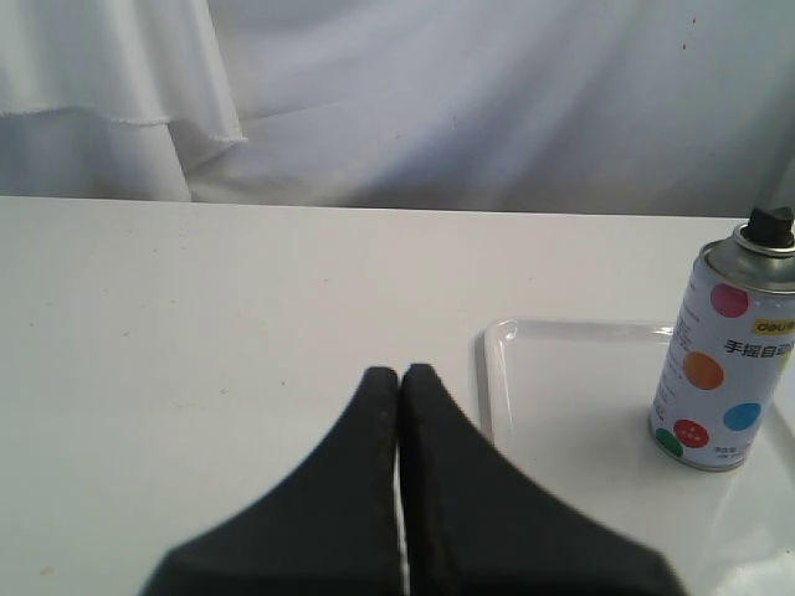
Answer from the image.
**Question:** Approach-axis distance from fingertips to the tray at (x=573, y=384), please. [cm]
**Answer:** Still 28.9 cm.

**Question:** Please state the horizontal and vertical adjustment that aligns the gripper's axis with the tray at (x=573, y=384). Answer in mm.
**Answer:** Go 128 mm to the right and 163 mm down.

